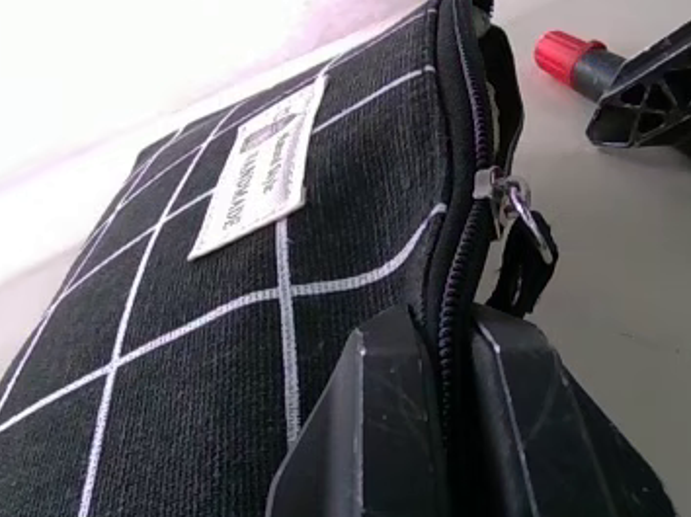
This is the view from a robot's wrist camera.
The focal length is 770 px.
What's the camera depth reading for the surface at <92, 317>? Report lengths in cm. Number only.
15.9

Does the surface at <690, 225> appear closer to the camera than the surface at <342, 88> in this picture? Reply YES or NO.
NO.

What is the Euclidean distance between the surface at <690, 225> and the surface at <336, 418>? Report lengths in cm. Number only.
16.2

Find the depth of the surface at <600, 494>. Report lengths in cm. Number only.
6.2

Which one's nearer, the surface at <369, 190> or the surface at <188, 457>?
surface at <188, 457>

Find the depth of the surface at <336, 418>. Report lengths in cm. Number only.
7.1

